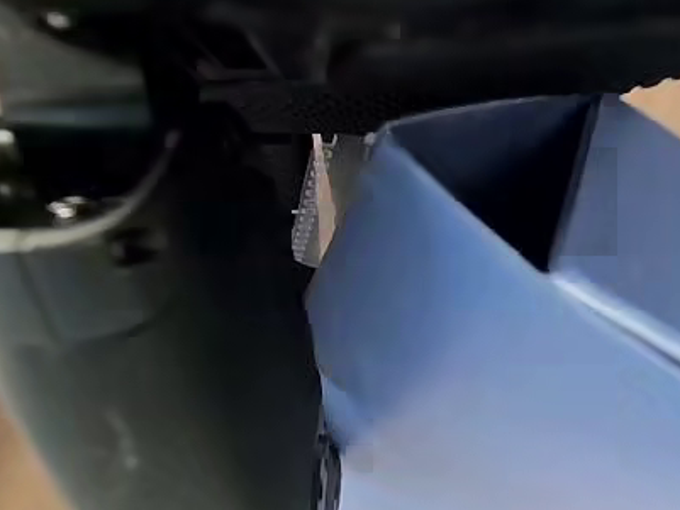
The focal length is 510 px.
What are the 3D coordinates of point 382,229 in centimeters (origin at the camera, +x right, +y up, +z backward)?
(0.6, 0.4, -7.8)

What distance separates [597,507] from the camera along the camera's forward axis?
8.7 cm

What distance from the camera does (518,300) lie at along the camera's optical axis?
70 mm

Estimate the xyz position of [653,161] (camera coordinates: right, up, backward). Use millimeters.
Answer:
(48, 15, -75)

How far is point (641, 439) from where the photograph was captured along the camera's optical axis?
7.4cm

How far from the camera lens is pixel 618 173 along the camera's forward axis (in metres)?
0.072

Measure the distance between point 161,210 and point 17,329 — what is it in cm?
1.7

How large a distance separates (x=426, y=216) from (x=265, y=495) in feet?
0.147

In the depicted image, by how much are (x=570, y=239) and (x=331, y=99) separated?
37 mm

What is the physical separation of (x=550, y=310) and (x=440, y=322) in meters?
0.020

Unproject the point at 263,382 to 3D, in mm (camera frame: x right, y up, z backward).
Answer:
(-10, -16, -65)

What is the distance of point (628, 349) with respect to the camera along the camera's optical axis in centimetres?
6.6

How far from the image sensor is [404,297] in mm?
82

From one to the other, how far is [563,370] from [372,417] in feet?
0.137

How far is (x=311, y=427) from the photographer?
0.079 m

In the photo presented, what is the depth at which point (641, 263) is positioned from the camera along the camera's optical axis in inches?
2.65

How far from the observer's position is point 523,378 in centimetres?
7.8
